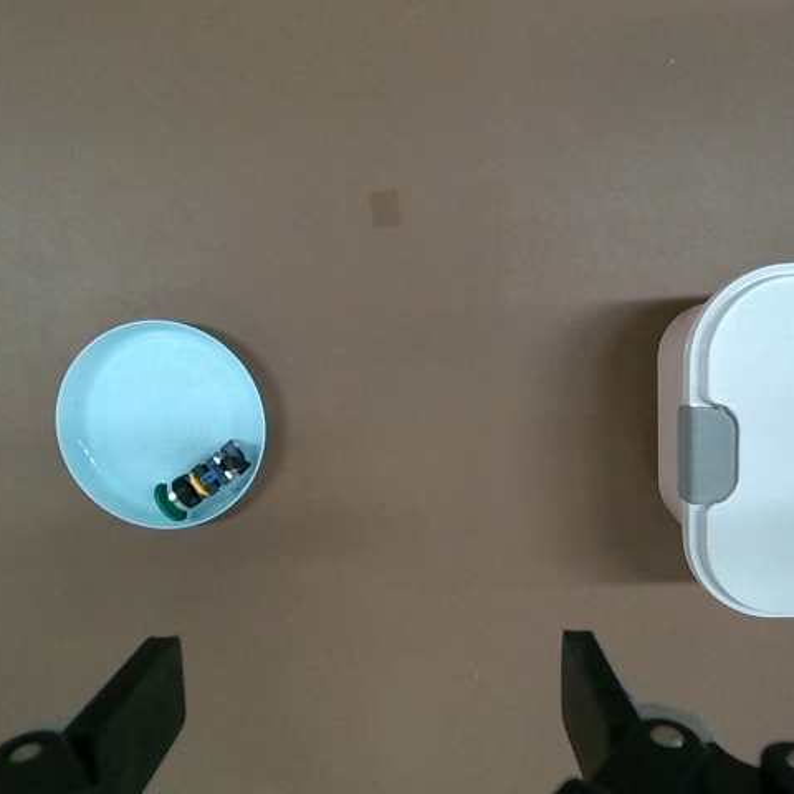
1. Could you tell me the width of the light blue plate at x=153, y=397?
Just about 18.4 centimetres.
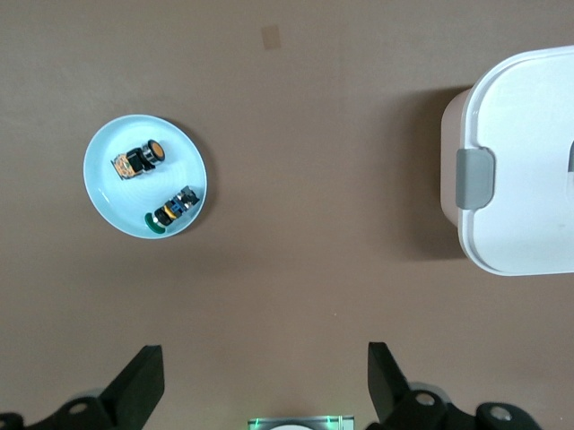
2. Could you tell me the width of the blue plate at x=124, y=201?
Just about 18.6 centimetres.
